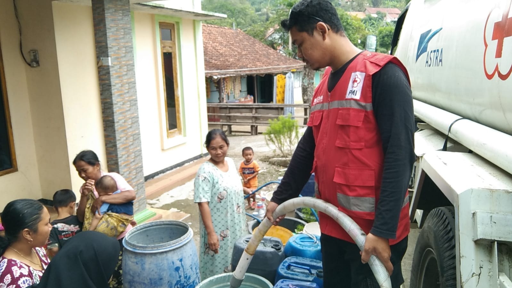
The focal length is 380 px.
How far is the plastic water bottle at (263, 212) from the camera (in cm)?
533.2
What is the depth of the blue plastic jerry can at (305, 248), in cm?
291.4
